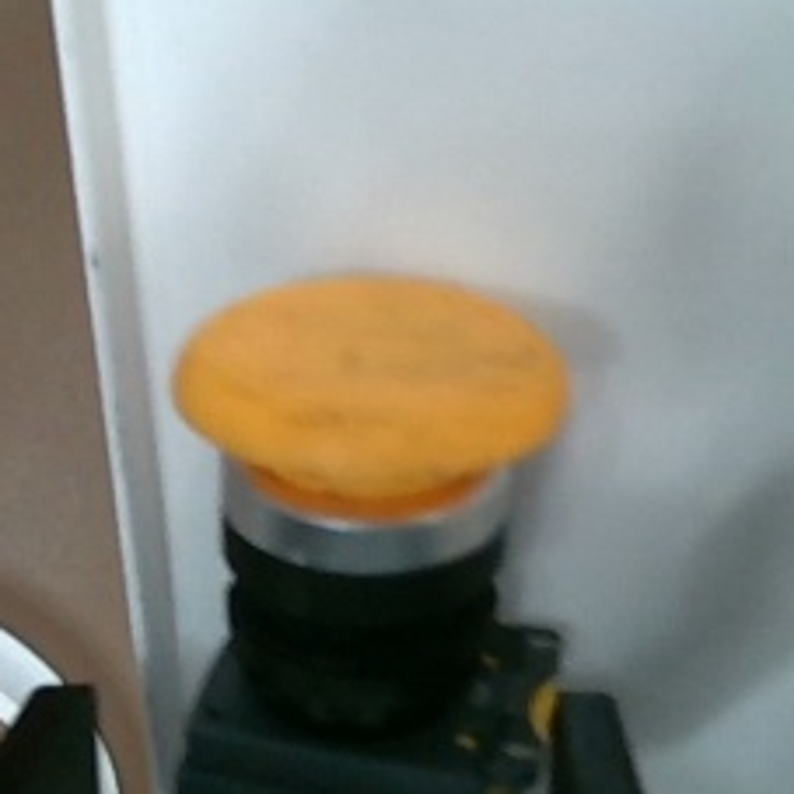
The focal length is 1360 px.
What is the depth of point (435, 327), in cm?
17.0
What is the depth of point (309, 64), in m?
0.175
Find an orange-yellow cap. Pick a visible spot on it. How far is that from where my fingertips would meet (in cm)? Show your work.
Where the fingertips would meet: at (328, 764), depth ≈ 16.4 cm
Orange-yellow cap: at (365, 397), depth ≈ 16.3 cm
Forward = object depth - fingertip depth = 16.3 - 16.4 = -0.1 cm
Right of the fingertips ≈ 0.4 cm
Down from the fingertips ≈ -4.5 cm
Straight-line distance = √(forward² + right² + down²) = √((-0.1)² + 0.4² + (-4.5)²) = 4.5 cm
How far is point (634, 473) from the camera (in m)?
0.187
